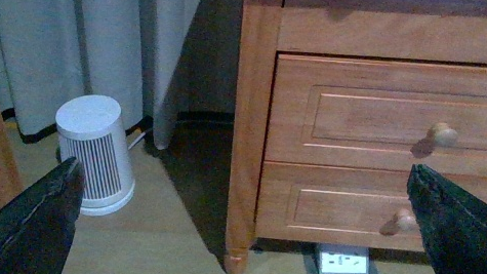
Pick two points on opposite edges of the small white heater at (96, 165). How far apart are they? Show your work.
Physical size ≈ 22.2 cm
Edge pixels: (83, 95), (106, 213)
Apparent size = √((106 − 83)² + (213 − 95)²) = 120 px
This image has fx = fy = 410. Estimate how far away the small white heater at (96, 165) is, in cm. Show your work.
Distance from the camera = focal length × physical size / apparent size = 410 × 22.2 / 120 = 75.8 cm
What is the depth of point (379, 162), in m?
0.464
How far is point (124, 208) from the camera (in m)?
0.761
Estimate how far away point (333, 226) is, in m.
0.545
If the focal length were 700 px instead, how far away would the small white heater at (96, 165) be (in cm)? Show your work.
Distance from the camera = focal length × physical size / apparent size = 700 × 22.2 / 120 = 129.5 cm
